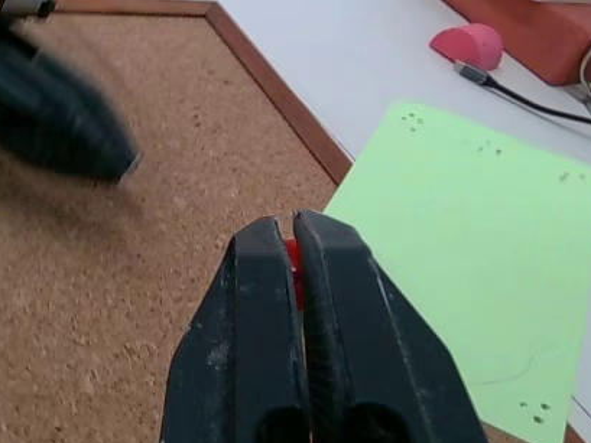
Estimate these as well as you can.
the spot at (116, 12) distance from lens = 30 centimeters
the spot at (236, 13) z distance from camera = 38 centimeters
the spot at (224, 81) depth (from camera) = 30 centimeters
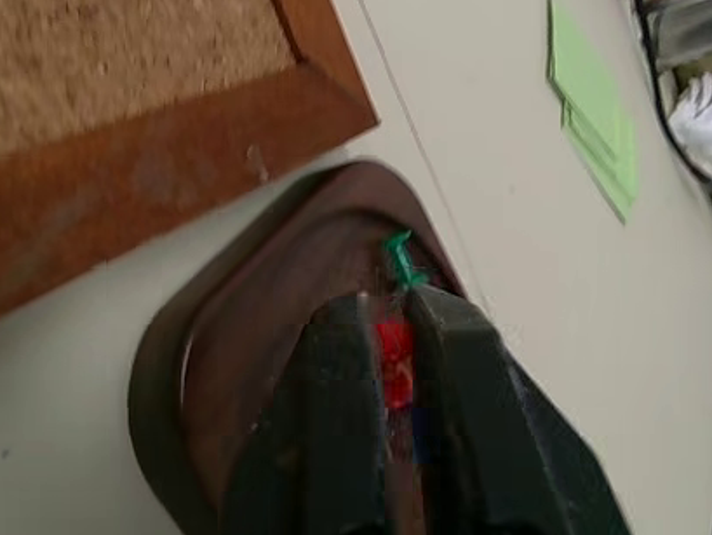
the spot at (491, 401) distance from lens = 7 centimeters
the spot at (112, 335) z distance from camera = 11 centimeters
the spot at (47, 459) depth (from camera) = 10 centimeters
